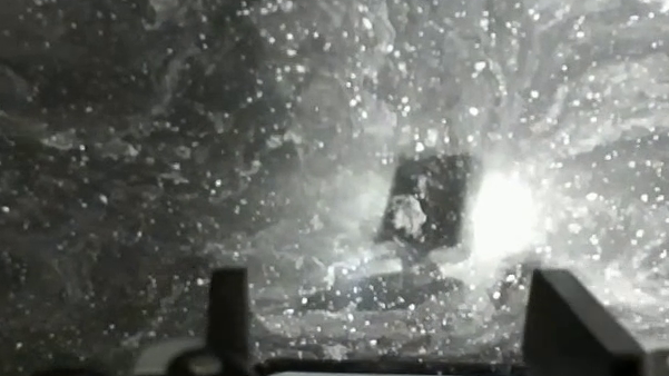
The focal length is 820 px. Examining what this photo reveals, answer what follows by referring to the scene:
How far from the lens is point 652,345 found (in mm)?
275

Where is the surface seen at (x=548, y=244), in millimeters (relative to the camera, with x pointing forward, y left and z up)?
(251, -62, -17)

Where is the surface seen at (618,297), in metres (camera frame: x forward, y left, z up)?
(0.264, -0.087, -0.034)

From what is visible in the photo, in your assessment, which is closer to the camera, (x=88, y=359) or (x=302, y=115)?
(x=302, y=115)

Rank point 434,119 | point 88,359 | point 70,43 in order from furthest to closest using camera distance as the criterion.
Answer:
1. point 88,359
2. point 434,119
3. point 70,43

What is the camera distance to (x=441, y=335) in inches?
10.45

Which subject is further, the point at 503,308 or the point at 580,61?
the point at 503,308

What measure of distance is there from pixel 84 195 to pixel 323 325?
8.5cm

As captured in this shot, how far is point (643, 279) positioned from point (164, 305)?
0.480 ft

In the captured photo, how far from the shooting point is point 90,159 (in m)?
0.218

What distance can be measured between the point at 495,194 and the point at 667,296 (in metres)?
0.070

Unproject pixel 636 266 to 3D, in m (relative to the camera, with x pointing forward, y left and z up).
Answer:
(0.258, -0.090, -0.024)

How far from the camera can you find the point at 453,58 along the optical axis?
0.709ft

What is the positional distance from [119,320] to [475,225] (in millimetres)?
111

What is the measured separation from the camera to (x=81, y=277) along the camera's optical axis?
237 mm

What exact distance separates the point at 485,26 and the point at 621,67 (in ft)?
0.126

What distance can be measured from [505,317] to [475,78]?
8.4 centimetres

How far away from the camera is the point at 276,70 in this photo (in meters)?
0.211

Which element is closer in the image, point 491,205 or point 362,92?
point 362,92

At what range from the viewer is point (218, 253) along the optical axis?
9.34 inches

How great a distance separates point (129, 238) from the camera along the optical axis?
23.1 cm

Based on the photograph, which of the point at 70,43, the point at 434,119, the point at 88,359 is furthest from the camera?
the point at 88,359

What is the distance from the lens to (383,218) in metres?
0.239
